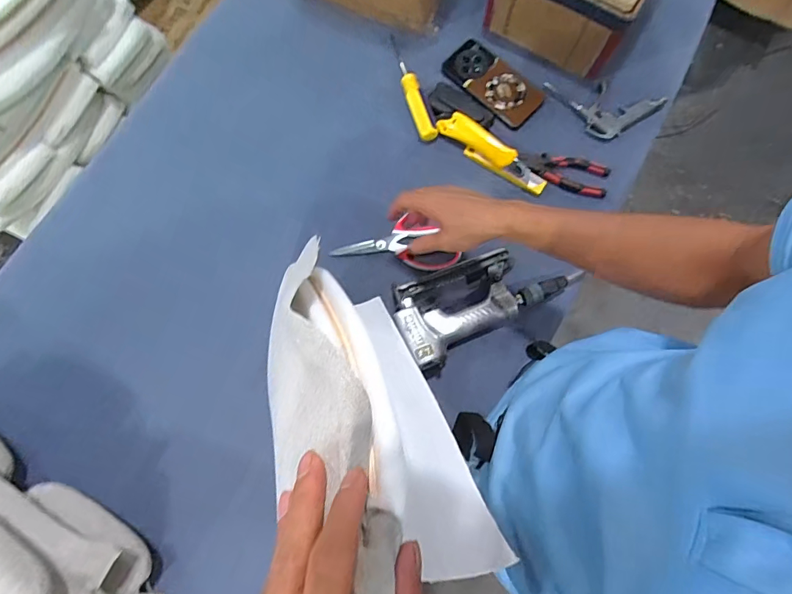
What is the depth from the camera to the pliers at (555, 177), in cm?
65.3
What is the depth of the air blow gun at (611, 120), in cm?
65.5
